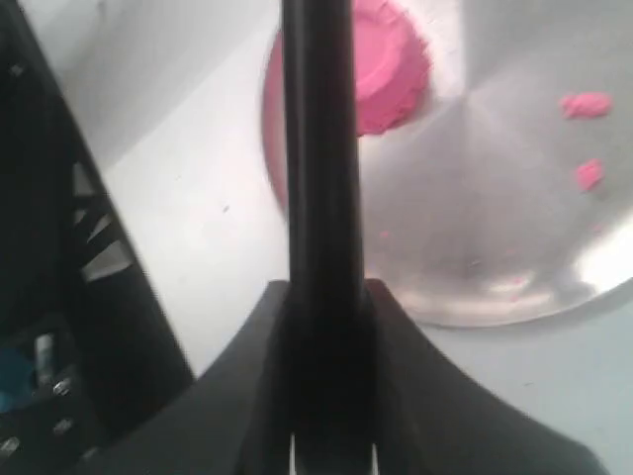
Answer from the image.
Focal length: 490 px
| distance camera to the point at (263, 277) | 0.32 meters |
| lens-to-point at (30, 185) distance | 0.40 meters |
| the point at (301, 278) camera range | 0.11 meters |
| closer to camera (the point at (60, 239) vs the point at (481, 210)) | the point at (481, 210) |
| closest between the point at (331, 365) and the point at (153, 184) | the point at (331, 365) |
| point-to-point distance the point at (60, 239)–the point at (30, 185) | 0.06 meters |
